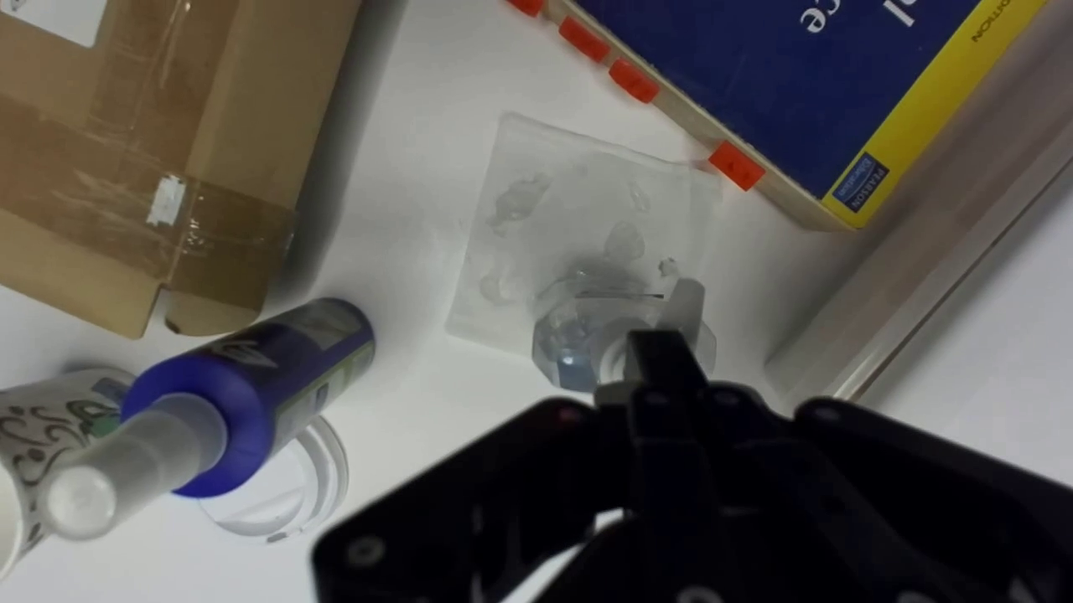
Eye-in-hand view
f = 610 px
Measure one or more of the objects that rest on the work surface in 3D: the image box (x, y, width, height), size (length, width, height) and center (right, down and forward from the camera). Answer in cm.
- blue spray bottle: [40, 299, 335, 241]; [4.6, 4.2, 18.4]; [-10.7, 3.1, 24.5] cm

